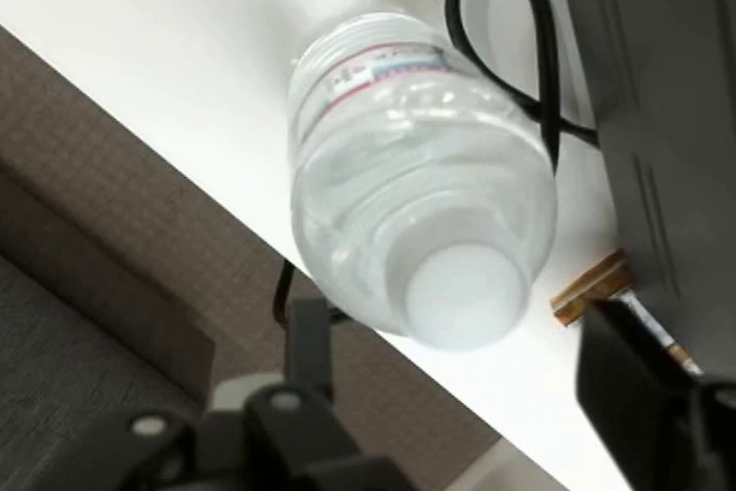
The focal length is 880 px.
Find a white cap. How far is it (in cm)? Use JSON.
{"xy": [467, 288], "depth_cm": 18.8}
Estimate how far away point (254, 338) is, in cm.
124.9
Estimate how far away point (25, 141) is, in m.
1.13
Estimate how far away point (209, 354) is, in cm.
111.2
